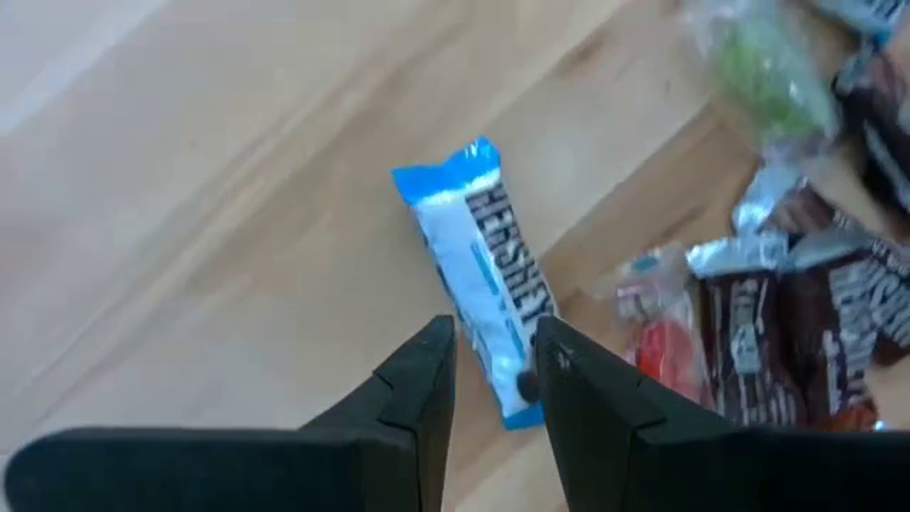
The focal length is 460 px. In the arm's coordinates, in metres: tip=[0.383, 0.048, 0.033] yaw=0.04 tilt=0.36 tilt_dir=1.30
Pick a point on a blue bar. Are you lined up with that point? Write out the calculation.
Blue bar: at (488, 263)
Spot straight below the gripper: (481, 323)
Offset right in the image ≈ 0.002 m
Offset up in the image ≈ 0.018 m
Image right, in the arm's axes = (cos(yaw), sin(yaw)) = (cos(0.04), sin(0.04)) = (0.999, 0.040)
Image up, in the arm's axes = (-sin(yaw), cos(yaw)) = (-0.040, 0.999)
Move = offset right · image right + offset up · image up = 0.002 · (0.999, 0.040) + 0.018 · (-0.040, 0.999) = (0.001, 0.018) m
Goal = tip + move = (0.383, 0.048) + (0.001, 0.018) = (0.384, 0.066) m
Distance to move = √(0.001² + 0.018²) = 0.018 m
Lined up (within 0.02 m)? 0.018 < 0.02, so yes
